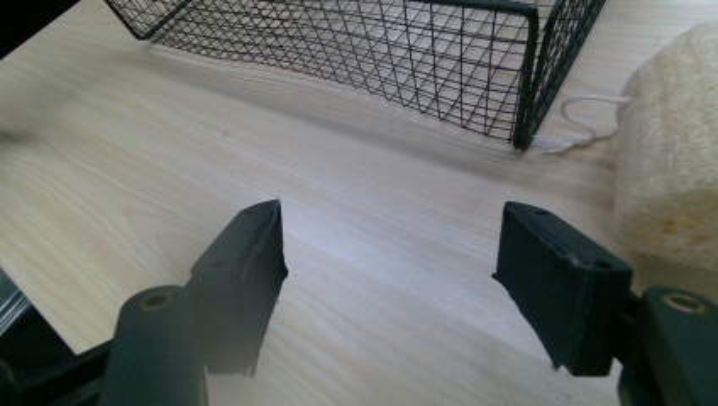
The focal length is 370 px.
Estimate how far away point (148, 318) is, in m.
0.06
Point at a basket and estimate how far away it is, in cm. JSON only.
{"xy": [468, 76], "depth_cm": 22.4}
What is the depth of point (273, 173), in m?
0.22
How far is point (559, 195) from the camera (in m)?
0.17
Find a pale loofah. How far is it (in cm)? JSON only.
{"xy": [666, 181], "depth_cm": 11.2}
